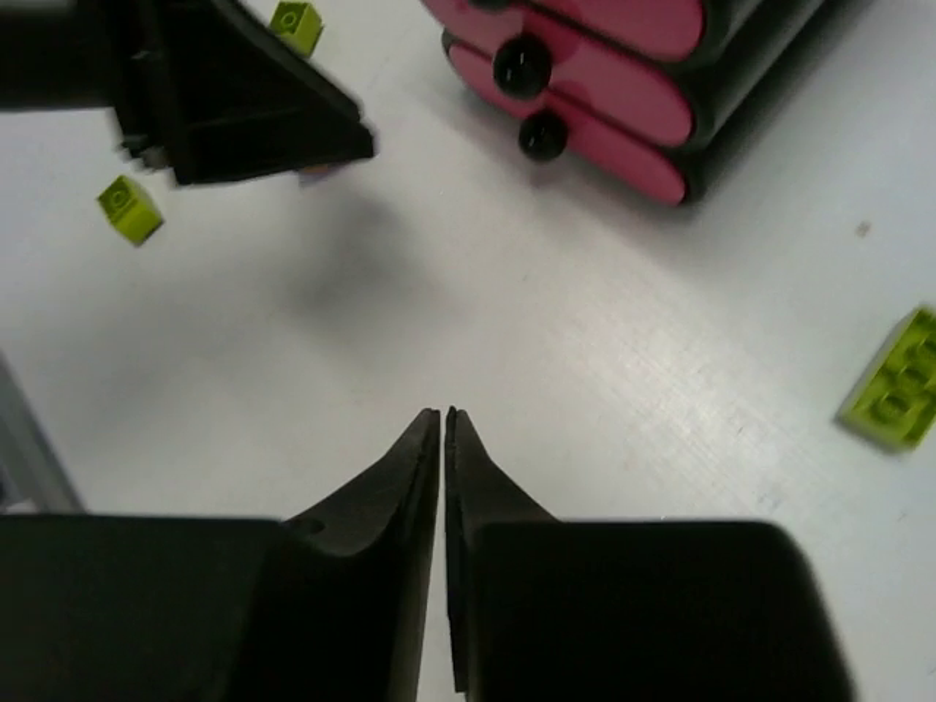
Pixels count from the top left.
<question>Scanning the image from right to left, is the small lime brick at pixel <132, 211> passed before the green lego at pixel <297, 22>?</question>
<answer>no</answer>
<question>If the gripper were lined up over the green lego at pixel <297, 22> but meant to reach the small lime brick at pixel <132, 211>, which way should it shift in the image, left or right?</question>
<answer>left</answer>
